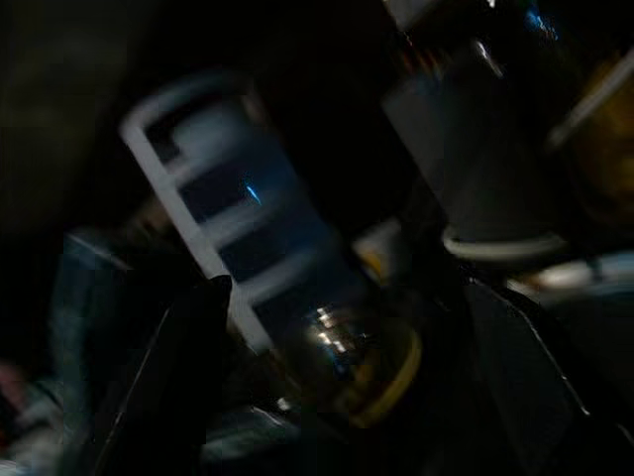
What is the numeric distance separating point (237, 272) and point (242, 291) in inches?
1.14

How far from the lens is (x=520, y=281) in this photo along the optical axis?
450mm

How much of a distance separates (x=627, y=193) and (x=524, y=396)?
1.417ft

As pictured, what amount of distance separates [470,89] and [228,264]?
38.8 centimetres

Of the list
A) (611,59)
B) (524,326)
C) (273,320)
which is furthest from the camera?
(273,320)

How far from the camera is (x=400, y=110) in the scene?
1.427 feet

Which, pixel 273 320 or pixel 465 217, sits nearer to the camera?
pixel 465 217

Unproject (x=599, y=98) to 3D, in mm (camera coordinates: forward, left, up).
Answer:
(345, -244, 112)

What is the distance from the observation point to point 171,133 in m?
0.575

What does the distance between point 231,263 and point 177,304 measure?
51.2 cm

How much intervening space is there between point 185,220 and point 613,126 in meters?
0.518

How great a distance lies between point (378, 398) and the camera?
326 mm

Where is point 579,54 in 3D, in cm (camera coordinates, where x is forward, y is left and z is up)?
(38.5, -25.2, 16.7)

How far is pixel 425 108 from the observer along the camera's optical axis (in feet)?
1.364

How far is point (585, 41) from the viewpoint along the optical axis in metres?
0.378

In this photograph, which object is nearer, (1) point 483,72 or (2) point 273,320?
(1) point 483,72

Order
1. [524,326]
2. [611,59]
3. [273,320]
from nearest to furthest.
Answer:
1. [524,326]
2. [611,59]
3. [273,320]

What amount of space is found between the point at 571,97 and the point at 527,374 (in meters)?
0.424

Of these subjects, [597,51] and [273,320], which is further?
[273,320]

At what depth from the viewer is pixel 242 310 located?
0.593 meters

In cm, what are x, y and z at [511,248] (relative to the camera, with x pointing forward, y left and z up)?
(41.5, -20.3, -2.1)

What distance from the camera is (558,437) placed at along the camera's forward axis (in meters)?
0.067

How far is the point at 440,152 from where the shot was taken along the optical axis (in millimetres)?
429
